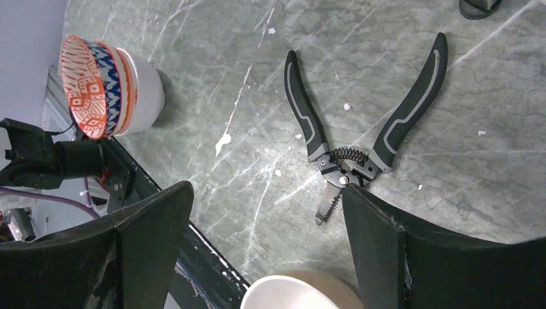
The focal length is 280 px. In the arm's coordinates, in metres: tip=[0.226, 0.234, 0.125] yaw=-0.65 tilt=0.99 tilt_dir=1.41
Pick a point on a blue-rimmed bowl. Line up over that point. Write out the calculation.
Blue-rimmed bowl: pixel (99, 51)
Going straight down, the gripper lands at: (348, 170)
Error right in the image ≈ -0.247 m
Error up in the image ≈ 0.123 m
Image right, in the arm's axes = (cos(yaw), sin(yaw)) = (cos(-0.65), sin(-0.65)) = (0.796, -0.605)
Image up, in the arm's axes = (-sin(yaw), cos(yaw)) = (0.605, 0.796)
Move = error right × image right + error up × image up = -0.247 × (0.796, -0.605) + 0.123 × (0.605, 0.796) = (-0.122, 0.247) m
Goal = tip + move = (0.226, 0.234) + (-0.122, 0.247) = (0.104, 0.481) m
Distance to move = √((-0.122)² + 0.247²) = 0.275 m
Lined up to begin with (within 0.02 m)? 0.275 ≥ 0.02, so no
